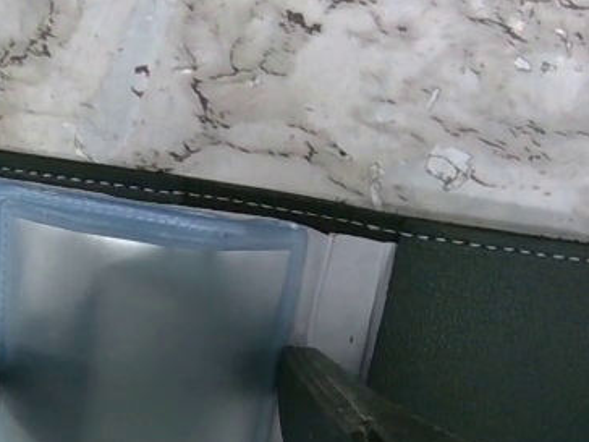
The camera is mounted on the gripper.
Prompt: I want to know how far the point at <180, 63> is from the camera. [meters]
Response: 0.134 meters

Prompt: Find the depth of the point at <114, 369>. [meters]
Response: 0.142 meters

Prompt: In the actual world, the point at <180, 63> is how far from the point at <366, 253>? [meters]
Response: 0.051 meters

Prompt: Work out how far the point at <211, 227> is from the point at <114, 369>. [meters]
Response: 0.037 meters

